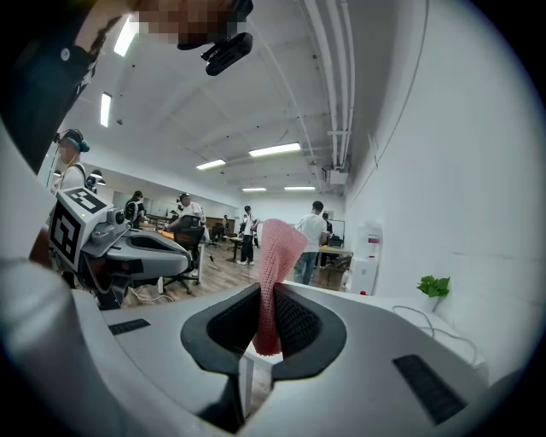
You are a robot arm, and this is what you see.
[INFO] camera depth of the spot at (168,172) (metres): 3.89
[INFO] camera depth of the spot at (167,158) (metres): 3.75
[INFO] camera depth of the spot at (205,151) (metres): 3.93
[INFO] camera depth of the spot at (297,195) (metres): 5.40
[INFO] camera depth of the spot at (320,183) (metres): 4.70
[INFO] camera depth of the spot at (184,131) (metres): 2.97
